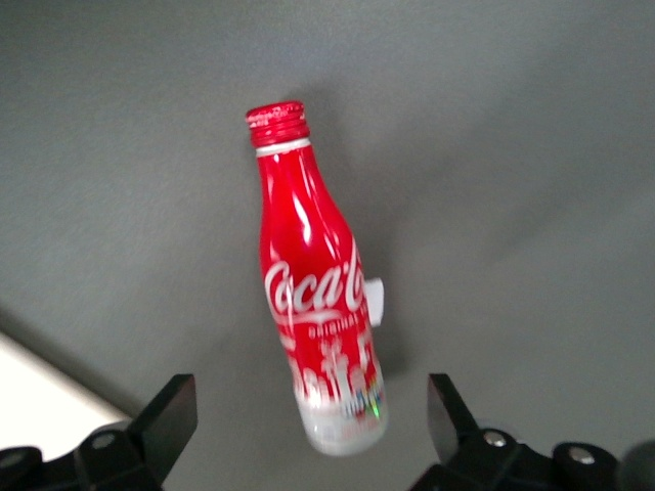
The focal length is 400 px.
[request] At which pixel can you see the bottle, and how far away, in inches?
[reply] (312, 285), 7 inches
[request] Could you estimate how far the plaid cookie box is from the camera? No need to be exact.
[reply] I don't see a plaid cookie box.
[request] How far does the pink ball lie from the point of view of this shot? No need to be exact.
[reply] I can't see the pink ball here.
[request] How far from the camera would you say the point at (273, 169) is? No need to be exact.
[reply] approx. 7 inches
